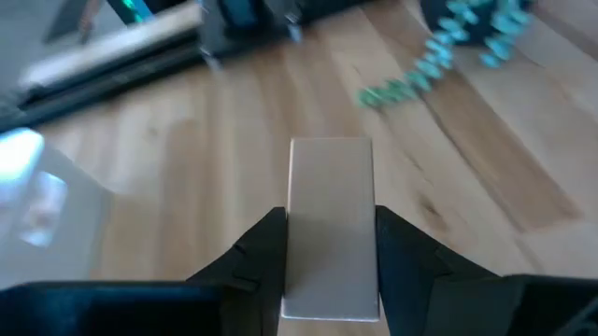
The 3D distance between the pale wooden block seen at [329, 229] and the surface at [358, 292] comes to 20 millimeters.
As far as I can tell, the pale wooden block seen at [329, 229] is 95 millimeters from the camera.
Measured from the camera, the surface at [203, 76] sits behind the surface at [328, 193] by 266 millimeters.
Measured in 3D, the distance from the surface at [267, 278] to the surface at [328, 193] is 40 millimeters.
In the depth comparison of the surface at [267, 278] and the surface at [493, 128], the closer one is the surface at [267, 278].
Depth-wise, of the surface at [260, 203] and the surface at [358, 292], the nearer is the surface at [358, 292].
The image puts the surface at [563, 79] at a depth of 230 millimeters.
